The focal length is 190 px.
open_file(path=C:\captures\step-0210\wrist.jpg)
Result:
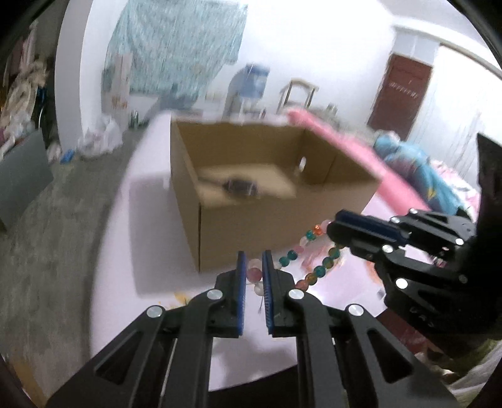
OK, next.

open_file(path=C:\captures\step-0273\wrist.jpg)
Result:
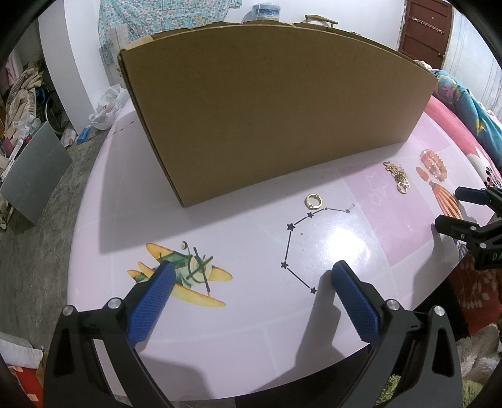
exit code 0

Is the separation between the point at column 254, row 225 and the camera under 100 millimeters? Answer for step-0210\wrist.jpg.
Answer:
Nope
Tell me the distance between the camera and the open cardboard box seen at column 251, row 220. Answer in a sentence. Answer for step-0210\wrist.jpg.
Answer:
From where the picture was taken, the open cardboard box seen at column 251, row 220 is about 183 millimeters away.
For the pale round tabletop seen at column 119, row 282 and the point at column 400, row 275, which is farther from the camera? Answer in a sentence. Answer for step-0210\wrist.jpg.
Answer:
Between the pale round tabletop seen at column 119, row 282 and the point at column 400, row 275, the more distant from the lens is the pale round tabletop seen at column 119, row 282.
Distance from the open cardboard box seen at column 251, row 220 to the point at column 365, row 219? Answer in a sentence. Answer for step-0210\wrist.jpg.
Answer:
A string stretched from the point at column 365, row 219 to the open cardboard box seen at column 251, row 220 would measure 103 millimeters.
